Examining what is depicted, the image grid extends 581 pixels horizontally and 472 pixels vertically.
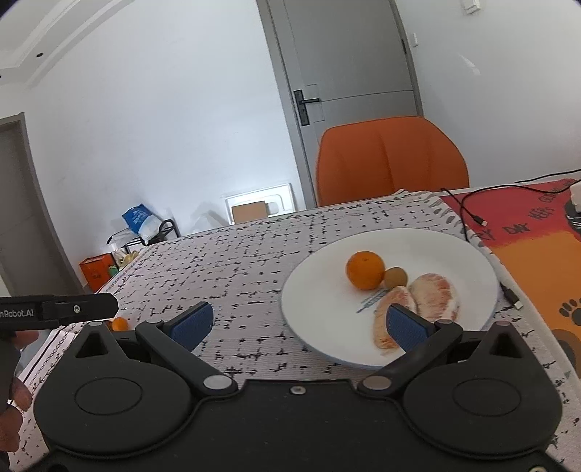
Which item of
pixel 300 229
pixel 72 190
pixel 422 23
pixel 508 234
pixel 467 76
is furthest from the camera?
pixel 72 190

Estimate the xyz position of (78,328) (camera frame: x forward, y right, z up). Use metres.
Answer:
(0.323, -0.371, -0.147)

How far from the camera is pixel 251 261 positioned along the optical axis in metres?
0.41

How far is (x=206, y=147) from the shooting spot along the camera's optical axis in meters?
1.71

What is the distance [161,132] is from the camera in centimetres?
165.9

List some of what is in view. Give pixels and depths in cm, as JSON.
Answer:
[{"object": "small greenish-brown round fruit", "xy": [395, 277], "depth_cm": 25.9}, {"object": "orange chair", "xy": [390, 158], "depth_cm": 78.4}, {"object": "mandarin", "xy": [365, 271], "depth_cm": 27.1}]

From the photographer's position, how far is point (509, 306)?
19.8 cm

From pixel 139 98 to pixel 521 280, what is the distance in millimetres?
2232

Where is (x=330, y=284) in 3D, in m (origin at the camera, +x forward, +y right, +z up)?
(0.294, 0.034, -0.048)

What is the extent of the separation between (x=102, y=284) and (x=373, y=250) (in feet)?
8.58

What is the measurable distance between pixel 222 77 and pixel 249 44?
0.28 m

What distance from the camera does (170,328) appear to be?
8.9 centimetres

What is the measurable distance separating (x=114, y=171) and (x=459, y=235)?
2328 mm

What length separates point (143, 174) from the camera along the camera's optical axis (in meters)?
1.80

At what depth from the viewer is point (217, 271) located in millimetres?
399

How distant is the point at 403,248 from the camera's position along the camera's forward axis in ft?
0.99

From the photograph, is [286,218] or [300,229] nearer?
[300,229]

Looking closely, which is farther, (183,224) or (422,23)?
(183,224)
